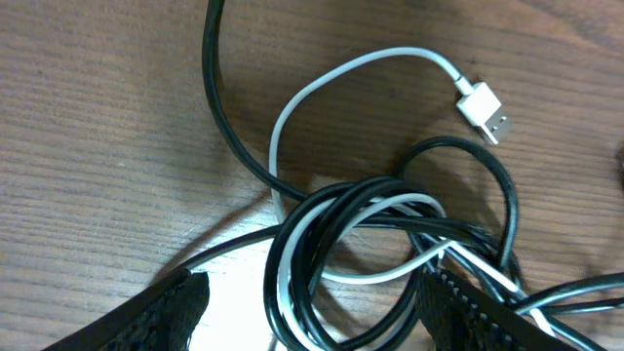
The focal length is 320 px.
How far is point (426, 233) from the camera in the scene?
0.131 metres

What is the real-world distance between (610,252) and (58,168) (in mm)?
263

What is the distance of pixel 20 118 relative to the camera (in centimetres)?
12.2

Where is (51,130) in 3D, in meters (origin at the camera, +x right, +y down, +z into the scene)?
(-0.104, -0.018, 0.124)

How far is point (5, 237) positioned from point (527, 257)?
0.236 metres

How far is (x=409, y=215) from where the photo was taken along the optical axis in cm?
12.4

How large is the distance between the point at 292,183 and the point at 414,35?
0.082m

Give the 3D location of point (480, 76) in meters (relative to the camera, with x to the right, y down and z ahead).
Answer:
(0.074, -0.044, 0.140)

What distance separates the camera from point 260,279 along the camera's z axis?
14.3cm

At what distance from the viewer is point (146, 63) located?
0.407 feet

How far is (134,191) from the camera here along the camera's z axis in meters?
0.131

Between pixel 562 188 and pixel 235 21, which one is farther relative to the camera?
pixel 562 188

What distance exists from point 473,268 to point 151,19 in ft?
0.529

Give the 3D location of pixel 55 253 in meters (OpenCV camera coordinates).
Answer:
(-0.109, 0.033, 0.132)

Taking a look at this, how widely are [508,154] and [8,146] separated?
8.37 inches

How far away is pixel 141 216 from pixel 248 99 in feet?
0.219

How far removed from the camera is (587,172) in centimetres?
15.4

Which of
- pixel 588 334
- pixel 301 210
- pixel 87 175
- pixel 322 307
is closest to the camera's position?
pixel 301 210

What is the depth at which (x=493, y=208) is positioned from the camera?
0.151m

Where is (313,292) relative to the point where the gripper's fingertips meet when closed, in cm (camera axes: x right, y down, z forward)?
(0.1, 0.5, 1.0)

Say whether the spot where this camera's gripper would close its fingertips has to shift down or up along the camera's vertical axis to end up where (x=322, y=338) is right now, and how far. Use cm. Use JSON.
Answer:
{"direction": "down", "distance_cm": 2.0}

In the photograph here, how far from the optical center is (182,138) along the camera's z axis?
0.130 metres

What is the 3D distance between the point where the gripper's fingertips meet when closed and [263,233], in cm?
3.8

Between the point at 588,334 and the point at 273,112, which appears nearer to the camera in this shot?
the point at 273,112

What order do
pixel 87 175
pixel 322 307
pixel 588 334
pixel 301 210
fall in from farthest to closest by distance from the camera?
pixel 588 334
pixel 322 307
pixel 87 175
pixel 301 210

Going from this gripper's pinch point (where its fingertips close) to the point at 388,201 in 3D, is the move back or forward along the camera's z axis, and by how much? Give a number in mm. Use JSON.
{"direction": "forward", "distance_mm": 21}

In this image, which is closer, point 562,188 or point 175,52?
point 175,52
